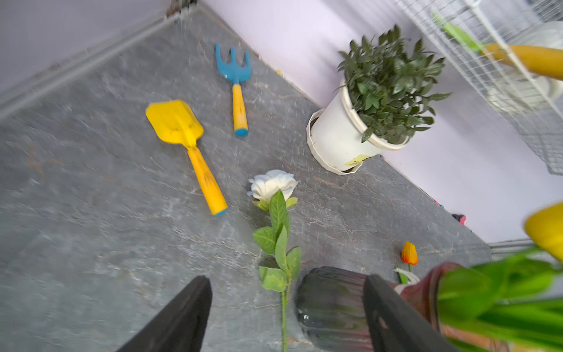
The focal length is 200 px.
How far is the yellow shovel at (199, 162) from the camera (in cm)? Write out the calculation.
True size: about 19.1 cm
Opposite edges: (161, 102), (227, 205)
Apparent size = sqrt((227 - 161)^2 + (205 - 102)^2) = 122 px
Depth = focal length * true size / apparent size = 200 * 19.1 / 122 = 31.3 cm
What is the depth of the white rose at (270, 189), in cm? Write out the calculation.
True size: about 5.3 cm
Opposite edges: (266, 202), (277, 169)
Apparent size = sqrt((277 - 266)^2 + (202 - 169)^2) = 35 px
Depth = focal length * true size / apparent size = 200 * 5.3 / 35 = 30.3 cm
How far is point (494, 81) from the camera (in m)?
0.269
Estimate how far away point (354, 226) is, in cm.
42.7
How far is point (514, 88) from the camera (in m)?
0.261
